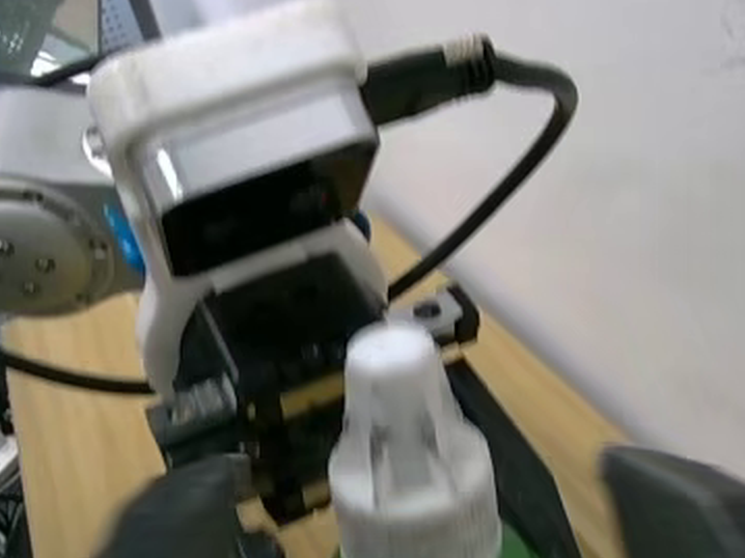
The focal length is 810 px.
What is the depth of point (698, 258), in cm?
31.0
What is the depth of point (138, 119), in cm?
13.1
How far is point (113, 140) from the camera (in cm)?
13.4
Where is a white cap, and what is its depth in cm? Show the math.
Pixel: (411, 465)
Endpoints: (330, 471), (489, 451)
Apparent size = √((489 - 330)² + (471 - 451)²) = 160 px
Real size ≈ 2.5 cm
Distance = focal length · real size / apparent size = 810 · 2.5 / 160 = 12.7 cm
